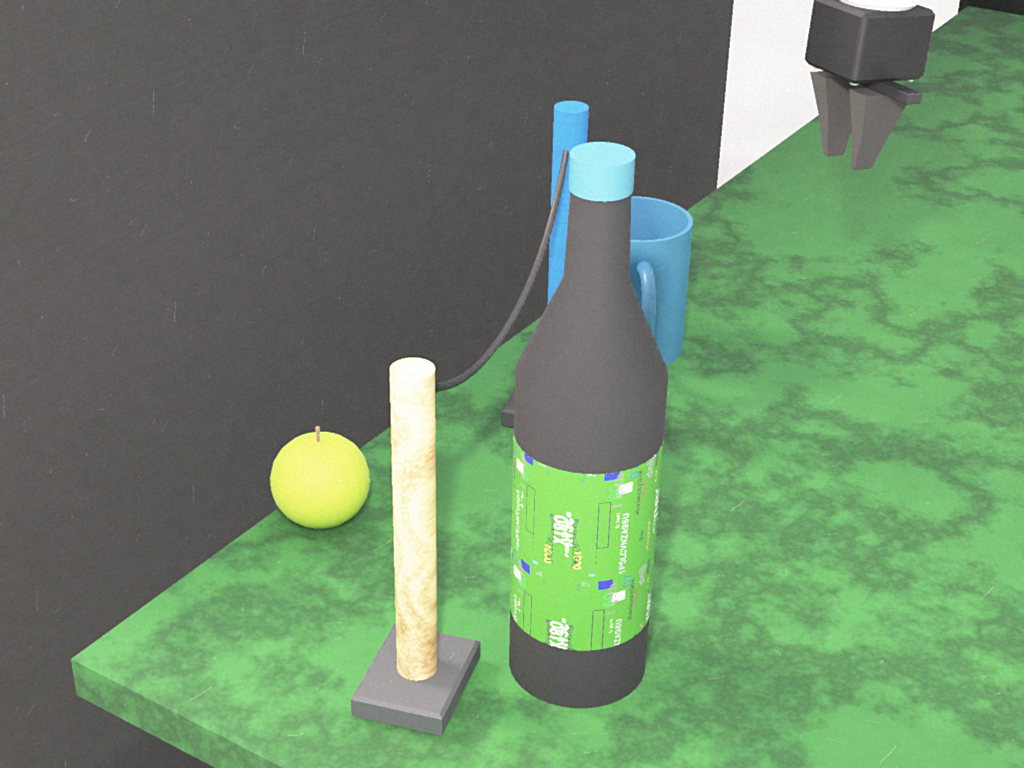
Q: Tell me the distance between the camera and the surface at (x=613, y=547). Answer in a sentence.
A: The image puts the surface at (x=613, y=547) at a depth of 0.783 metres.
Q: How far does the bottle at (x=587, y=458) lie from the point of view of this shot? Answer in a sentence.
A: The bottle at (x=587, y=458) has a depth from the camera of 0.753 metres.
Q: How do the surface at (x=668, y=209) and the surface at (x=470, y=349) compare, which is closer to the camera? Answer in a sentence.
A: Between the surface at (x=668, y=209) and the surface at (x=470, y=349), the one more in the foreground is the surface at (x=668, y=209).
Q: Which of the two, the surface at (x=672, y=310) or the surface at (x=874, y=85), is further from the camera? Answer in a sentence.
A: In this photo, of the surface at (x=672, y=310) and the surface at (x=874, y=85), the more distant one is the surface at (x=672, y=310).
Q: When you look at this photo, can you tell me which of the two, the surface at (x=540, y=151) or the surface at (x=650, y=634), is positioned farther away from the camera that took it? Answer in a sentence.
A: Of the surface at (x=540, y=151) and the surface at (x=650, y=634), the one sitting further away is the surface at (x=540, y=151).
